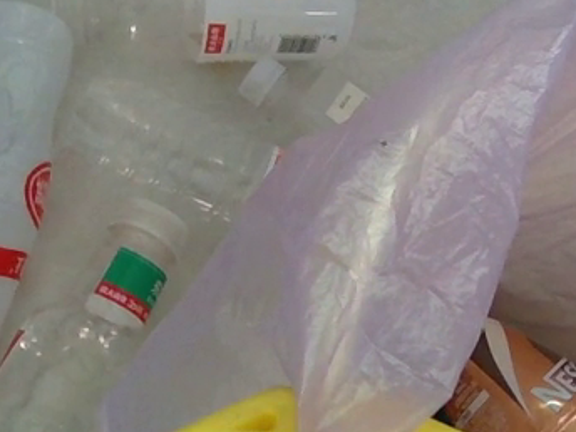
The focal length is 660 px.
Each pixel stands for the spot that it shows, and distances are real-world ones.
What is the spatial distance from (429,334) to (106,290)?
270 millimetres

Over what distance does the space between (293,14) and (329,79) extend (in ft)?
0.26

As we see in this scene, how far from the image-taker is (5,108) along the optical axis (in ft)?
1.08

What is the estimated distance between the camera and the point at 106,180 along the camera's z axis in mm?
392

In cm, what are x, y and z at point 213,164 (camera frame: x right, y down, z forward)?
(-4.7, -3.3, 41.6)

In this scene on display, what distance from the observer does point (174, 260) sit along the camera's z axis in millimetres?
358

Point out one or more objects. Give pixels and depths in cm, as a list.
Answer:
- bag [452,190]: 8.4 cm

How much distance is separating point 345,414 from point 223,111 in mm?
373

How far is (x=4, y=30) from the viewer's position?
0.34 metres

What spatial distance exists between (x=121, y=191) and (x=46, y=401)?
0.12m

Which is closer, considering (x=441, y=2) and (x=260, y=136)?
(x=260, y=136)

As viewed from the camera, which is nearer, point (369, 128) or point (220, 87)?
point (369, 128)

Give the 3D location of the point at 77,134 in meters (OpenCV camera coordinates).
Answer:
(-0.125, -0.049, 0.394)

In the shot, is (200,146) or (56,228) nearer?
(56,228)

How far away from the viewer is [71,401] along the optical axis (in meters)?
0.35

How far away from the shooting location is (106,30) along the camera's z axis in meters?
0.42

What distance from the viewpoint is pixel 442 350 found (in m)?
0.08

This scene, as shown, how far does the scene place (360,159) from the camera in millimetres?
89
